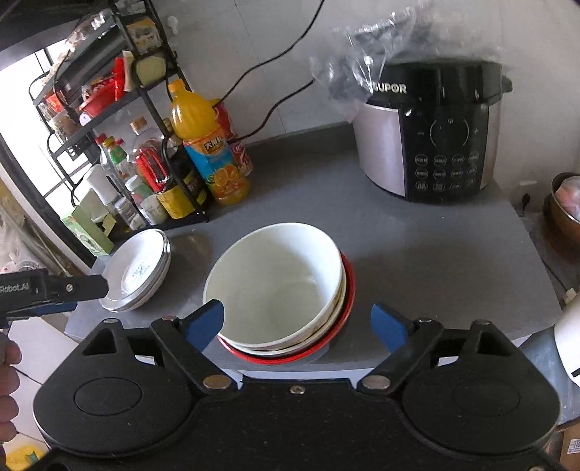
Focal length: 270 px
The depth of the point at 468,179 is 32.8 cm.
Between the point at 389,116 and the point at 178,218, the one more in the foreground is the point at 389,116.
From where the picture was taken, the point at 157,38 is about 40.8 cm away.
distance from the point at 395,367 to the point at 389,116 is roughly 33.0 cm
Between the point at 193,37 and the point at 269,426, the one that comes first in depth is the point at 269,426.
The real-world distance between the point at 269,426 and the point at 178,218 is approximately 59.0 cm.
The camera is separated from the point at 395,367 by 6.2 cm.
